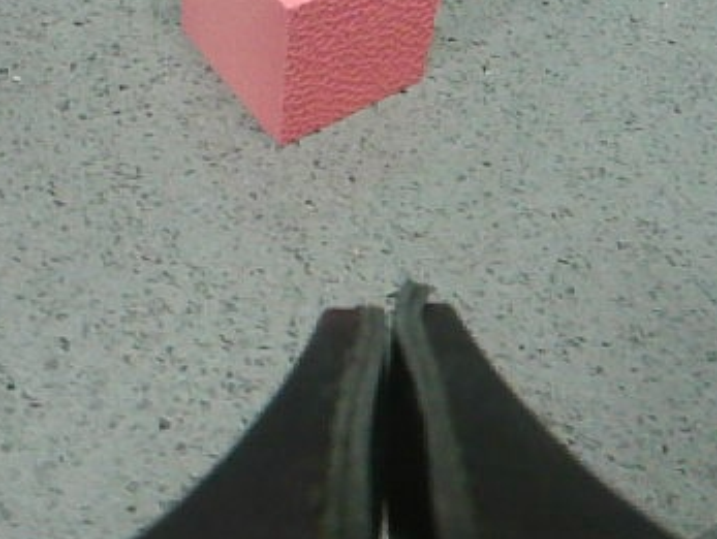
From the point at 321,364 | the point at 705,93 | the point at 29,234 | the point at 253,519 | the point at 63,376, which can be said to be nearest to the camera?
the point at 253,519

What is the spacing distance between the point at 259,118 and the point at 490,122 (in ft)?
0.257

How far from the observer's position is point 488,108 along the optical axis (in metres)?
0.343

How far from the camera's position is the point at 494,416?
0.090 meters

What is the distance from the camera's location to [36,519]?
0.832 feet

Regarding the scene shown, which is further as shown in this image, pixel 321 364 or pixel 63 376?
pixel 63 376

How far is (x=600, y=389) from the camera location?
0.941 ft

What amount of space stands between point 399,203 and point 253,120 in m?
0.056

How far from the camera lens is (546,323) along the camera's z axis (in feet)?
0.974

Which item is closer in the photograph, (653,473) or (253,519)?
(253,519)

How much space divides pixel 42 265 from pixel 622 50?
0.217 m

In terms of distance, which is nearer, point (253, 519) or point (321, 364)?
point (253, 519)

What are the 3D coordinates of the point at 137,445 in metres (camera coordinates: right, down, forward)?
(-0.055, 0.043, 0.266)

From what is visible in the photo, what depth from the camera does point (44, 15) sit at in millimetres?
346

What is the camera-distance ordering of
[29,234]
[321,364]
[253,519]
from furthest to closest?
[29,234] → [321,364] → [253,519]

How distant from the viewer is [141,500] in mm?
258

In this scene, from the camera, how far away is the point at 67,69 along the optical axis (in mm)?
333

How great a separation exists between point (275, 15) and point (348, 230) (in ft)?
0.225

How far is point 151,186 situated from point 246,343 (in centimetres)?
6.1

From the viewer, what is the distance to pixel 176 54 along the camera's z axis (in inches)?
13.41

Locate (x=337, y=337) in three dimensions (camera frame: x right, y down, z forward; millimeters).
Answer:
(-2, 7, 107)

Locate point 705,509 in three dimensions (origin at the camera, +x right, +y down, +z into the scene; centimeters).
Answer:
(9.0, 6.1, 27.1)

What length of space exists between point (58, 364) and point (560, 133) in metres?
0.175
